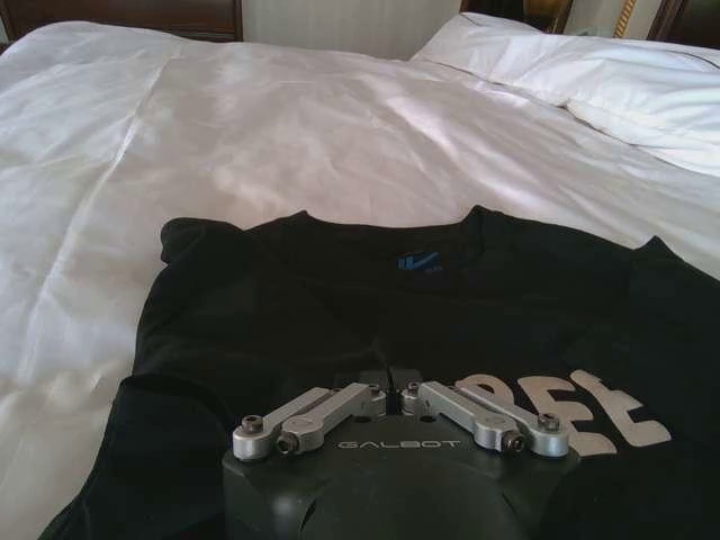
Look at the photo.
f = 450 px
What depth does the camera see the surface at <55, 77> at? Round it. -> 70 cm
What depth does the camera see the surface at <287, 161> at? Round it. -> 49 cm
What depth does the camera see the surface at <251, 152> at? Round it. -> 51 cm
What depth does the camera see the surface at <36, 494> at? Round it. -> 17 cm
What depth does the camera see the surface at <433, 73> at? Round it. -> 115 cm
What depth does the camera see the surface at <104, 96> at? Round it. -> 61 cm
